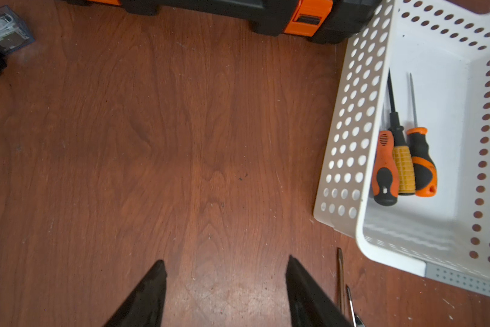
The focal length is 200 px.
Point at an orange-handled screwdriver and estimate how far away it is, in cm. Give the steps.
Position in the image: (385, 173)
Edge pixels: (381, 130), (386, 205)
Size in the image = √((386 - 381)² + (205 - 130)²) = 75 px
Physical size ≈ 8.4 cm
Depth = focal length · physical size / size in the image = 200 · 8.4 / 75 = 22.4 cm
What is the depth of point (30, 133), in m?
0.22
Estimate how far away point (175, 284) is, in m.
0.22
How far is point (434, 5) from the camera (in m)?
0.25
